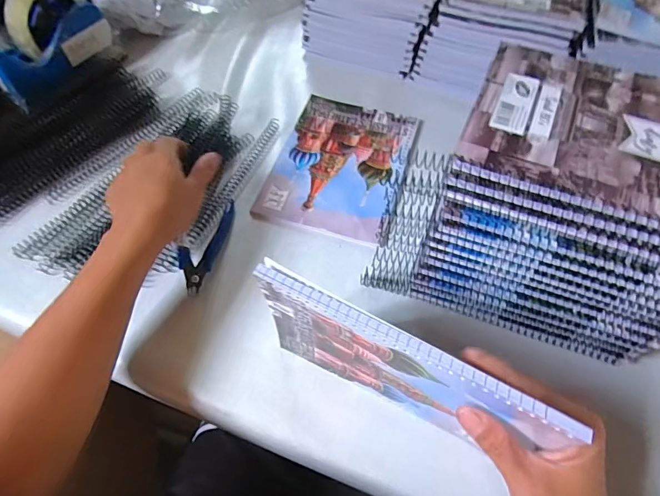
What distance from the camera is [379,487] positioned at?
0.327m

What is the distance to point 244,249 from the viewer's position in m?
0.421

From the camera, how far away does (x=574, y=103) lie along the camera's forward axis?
30.3 centimetres

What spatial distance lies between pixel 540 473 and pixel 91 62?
65.8 cm

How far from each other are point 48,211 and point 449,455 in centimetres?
47.1

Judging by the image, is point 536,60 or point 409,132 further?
point 409,132

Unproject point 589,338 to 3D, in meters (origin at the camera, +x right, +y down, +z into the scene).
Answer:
(0.221, 0.077, 0.351)

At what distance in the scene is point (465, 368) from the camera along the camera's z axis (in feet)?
0.723

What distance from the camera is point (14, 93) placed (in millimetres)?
499

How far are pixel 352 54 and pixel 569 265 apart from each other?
0.415 metres

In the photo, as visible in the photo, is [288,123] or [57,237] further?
[288,123]

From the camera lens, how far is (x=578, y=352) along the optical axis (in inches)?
14.58

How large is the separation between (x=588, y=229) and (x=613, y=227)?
0.046 ft

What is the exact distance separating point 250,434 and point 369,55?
1.599 feet

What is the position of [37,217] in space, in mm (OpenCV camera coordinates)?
(-319, -33, 449)

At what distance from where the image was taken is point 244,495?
434mm

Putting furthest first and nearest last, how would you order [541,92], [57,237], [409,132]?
[409,132] > [57,237] > [541,92]

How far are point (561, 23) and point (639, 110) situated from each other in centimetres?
21.3

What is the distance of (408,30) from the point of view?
512 mm

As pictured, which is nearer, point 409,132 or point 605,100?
point 605,100

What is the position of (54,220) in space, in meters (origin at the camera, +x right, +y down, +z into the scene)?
(-0.296, -0.030, 0.443)

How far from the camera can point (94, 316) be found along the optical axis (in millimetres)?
308

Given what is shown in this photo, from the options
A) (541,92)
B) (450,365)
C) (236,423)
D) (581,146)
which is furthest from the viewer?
(236,423)
